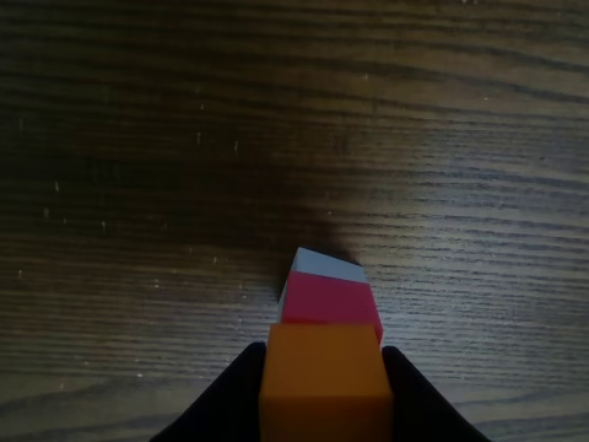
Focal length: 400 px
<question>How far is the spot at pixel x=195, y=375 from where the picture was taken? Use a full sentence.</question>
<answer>Along the camera's viewing axis, the spot at pixel x=195, y=375 is 165 millimetres out.</answer>
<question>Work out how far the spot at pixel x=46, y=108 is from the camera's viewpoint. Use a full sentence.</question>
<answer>The estimated depth of the spot at pixel x=46, y=108 from the camera is 139 millimetres.</answer>
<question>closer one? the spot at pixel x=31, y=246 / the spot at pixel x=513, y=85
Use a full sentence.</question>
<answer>Between the spot at pixel x=31, y=246 and the spot at pixel x=513, y=85, the one closer to the camera is the spot at pixel x=513, y=85.</answer>
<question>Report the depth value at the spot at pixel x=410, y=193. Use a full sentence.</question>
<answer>From the viewpoint of this photo, the spot at pixel x=410, y=193 is 142 millimetres away.</answer>
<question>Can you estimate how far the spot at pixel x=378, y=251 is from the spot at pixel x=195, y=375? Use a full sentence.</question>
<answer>As the crow flies, the spot at pixel x=195, y=375 to the spot at pixel x=378, y=251 is 90 millimetres.</answer>
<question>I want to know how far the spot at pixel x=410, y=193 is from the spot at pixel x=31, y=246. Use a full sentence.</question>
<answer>A straight line from the spot at pixel x=410, y=193 to the spot at pixel x=31, y=246 would be 141 millimetres long.</answer>
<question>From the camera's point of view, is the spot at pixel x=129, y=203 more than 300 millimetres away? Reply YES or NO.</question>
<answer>NO</answer>
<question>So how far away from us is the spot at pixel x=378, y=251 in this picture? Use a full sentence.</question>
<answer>In this image, the depth of the spot at pixel x=378, y=251 is roughly 148 millimetres.</answer>
